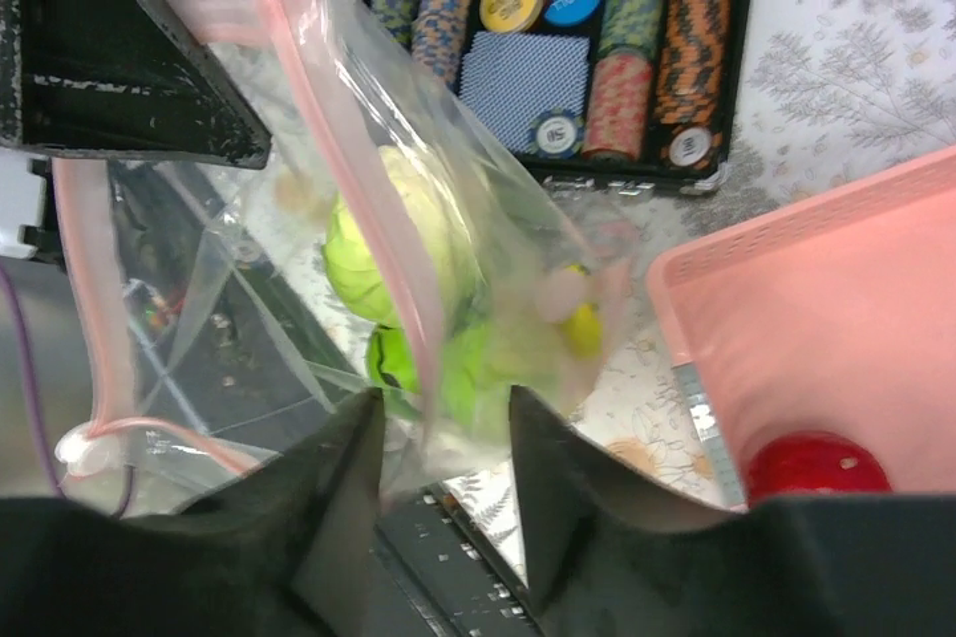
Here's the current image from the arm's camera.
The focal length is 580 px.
My fingers vs the basket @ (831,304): how far apart, left to right? [inches]
Answer:
10.0 in right
How much farther forward along the tool axis is the basket than the fingertips? [inches]
Answer:
6.7 in
